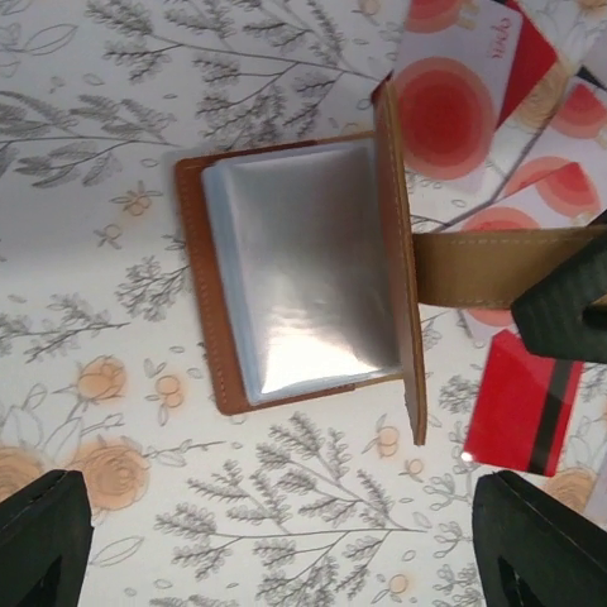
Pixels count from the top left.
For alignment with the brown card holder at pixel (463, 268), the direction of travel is right.
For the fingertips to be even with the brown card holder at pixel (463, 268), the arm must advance 0.062 m.
